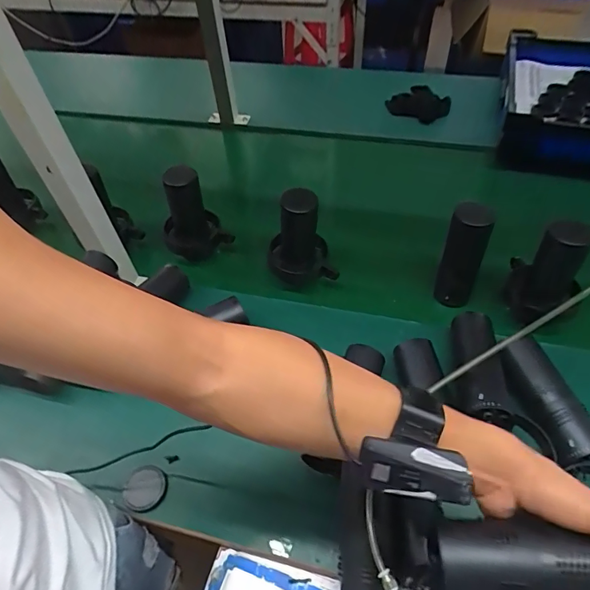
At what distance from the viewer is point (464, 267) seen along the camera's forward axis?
0.617m

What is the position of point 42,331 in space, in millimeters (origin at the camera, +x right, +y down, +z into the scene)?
(-134, 20, 227)

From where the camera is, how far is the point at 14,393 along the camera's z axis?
0.588 metres

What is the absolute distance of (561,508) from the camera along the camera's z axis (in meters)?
0.300

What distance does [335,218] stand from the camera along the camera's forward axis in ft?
2.801

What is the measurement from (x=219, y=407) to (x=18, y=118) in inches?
17.05

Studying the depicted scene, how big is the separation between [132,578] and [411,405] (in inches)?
15.16

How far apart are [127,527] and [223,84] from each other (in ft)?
2.941

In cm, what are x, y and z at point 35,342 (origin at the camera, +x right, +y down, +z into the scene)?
(-13.8, 2.5, 22.7)

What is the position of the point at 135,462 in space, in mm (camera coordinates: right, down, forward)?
(-200, 211, 539)

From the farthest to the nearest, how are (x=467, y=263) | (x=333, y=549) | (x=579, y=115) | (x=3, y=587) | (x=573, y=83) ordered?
(x=573, y=83) → (x=579, y=115) → (x=467, y=263) → (x=333, y=549) → (x=3, y=587)

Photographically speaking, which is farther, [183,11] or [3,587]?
[183,11]

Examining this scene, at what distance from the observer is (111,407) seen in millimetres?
609

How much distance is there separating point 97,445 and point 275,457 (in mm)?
245

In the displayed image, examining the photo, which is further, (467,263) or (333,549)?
(467,263)

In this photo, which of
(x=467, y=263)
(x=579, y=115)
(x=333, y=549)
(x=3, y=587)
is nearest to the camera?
(x=3, y=587)

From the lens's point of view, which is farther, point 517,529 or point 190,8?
point 190,8

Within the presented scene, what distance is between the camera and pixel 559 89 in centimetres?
111.3

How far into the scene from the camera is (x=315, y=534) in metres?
0.478

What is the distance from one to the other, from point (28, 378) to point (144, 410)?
156mm

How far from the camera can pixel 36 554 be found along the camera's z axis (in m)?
0.323

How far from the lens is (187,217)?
2.301ft

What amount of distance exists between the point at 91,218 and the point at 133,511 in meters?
0.385
